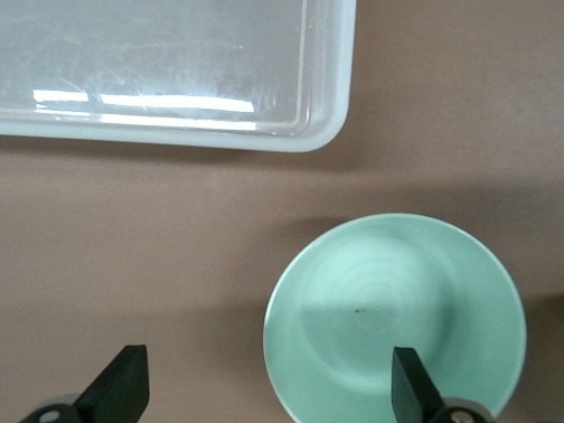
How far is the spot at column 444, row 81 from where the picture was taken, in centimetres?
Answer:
It's roughly 22.6 cm from the lens.
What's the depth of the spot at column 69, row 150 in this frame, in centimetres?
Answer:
About 24.0 cm from the camera.
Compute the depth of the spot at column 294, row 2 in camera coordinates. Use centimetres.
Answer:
Somewhere near 22.4 cm.
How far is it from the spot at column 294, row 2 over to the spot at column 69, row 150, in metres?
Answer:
0.145 m or so.
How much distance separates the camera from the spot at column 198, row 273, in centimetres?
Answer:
Estimated at 24.4 cm.
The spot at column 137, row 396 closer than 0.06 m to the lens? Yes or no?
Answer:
No
